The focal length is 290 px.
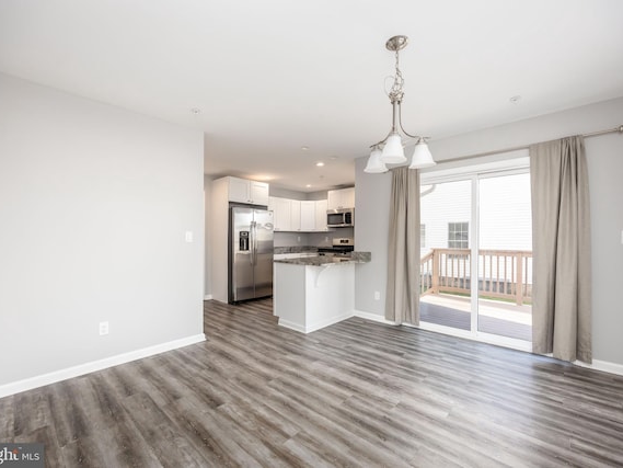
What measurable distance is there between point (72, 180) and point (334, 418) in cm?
303

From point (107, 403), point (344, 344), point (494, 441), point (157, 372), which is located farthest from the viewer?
point (344, 344)

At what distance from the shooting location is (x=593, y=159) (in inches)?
107

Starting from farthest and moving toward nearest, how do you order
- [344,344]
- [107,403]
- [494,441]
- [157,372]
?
[344,344] > [157,372] > [107,403] > [494,441]

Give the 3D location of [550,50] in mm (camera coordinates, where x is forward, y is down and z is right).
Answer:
(1963, -1283, 1680)

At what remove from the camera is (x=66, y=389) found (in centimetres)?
243

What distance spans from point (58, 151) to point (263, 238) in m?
3.59

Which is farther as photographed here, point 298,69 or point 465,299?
point 465,299

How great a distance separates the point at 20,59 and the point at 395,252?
4.18 metres

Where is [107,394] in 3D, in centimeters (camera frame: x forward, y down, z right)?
(235, 129, -164)

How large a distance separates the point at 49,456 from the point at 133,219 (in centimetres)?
200

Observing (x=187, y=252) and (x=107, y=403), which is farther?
(x=187, y=252)

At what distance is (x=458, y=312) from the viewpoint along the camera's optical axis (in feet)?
12.5

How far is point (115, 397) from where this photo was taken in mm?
2308

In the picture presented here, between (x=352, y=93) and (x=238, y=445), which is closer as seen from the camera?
(x=238, y=445)

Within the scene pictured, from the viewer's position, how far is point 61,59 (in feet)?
7.16

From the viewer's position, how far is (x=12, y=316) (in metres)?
2.39

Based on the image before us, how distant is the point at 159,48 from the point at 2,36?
968 millimetres

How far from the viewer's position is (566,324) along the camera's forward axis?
2766 millimetres

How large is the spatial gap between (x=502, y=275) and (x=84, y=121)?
15.7ft

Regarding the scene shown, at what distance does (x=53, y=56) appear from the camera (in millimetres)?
2146

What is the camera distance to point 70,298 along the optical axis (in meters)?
2.66

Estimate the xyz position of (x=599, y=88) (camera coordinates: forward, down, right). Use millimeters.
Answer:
(2427, -1269, 2517)
